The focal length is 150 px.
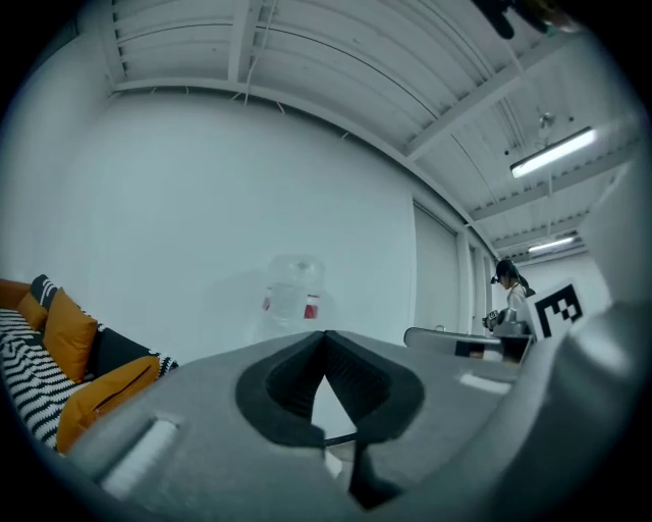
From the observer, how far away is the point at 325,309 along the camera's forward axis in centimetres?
93.2

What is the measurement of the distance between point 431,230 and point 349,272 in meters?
1.68

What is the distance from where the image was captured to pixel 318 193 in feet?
3.60

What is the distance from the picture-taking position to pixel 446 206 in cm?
203.4

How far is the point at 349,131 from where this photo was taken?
1.26 m

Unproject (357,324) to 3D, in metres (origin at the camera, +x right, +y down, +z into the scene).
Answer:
(0.211, 0.460, 0.997)

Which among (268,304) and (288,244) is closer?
(268,304)

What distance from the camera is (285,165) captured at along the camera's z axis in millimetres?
1037

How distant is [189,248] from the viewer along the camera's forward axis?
0.69m

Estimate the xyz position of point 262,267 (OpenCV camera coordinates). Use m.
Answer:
(-0.363, 0.056, 0.835)

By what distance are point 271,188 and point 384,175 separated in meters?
1.20

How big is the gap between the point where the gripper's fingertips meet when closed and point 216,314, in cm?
85.5

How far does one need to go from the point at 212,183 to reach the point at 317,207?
2.387 feet

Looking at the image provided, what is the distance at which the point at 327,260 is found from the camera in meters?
1.01

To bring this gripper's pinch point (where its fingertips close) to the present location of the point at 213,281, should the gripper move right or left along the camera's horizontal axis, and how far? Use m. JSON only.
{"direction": "left", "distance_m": 0.611}

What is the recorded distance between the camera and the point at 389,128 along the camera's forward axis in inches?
51.65

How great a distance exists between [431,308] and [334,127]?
231.9 cm

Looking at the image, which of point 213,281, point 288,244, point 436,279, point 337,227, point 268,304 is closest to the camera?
point 268,304

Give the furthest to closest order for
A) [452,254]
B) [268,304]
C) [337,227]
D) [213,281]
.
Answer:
1. [452,254]
2. [337,227]
3. [213,281]
4. [268,304]

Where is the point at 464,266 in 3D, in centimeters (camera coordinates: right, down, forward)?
(235.7, 15.1, 212.1)

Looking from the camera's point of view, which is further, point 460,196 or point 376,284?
point 460,196

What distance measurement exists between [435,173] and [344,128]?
1404mm

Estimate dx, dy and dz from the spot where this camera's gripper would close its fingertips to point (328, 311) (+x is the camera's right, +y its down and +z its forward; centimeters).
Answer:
(0.6, 28.4, 82.7)

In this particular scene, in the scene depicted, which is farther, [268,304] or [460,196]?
[460,196]

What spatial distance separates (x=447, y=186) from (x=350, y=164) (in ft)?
5.47

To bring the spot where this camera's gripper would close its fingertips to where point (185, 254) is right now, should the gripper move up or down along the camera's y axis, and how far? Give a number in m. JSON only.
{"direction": "up", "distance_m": 0.072}

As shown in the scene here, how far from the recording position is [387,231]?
1.31m
